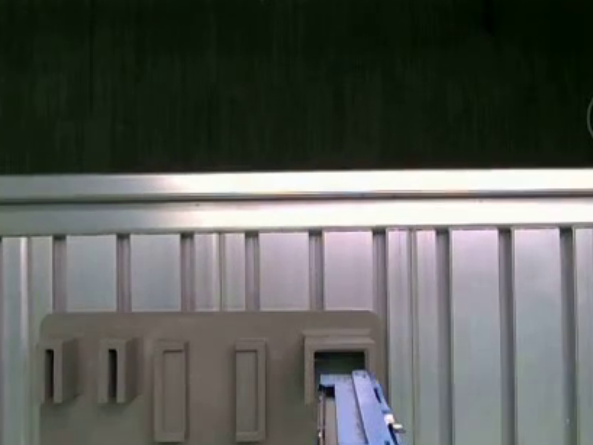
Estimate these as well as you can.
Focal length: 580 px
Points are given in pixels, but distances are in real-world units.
How far do you reckon point 550,38 is from point 545,110?
Answer:
0.16 m
Which has the lower depth value, point 23,32 or point 432,426?
Answer:
Point 432,426
Point 193,422 further away than point 545,110?
Answer:
No
Compared with point 550,38, is point 368,226 closer to the camera?
Answer:
Yes
How much distance lies between point 368,226 and point 193,422, point to point?
Answer:
0.16 m
So how far away from us is point 110,122 in this picture?
Answer:
1.22 m
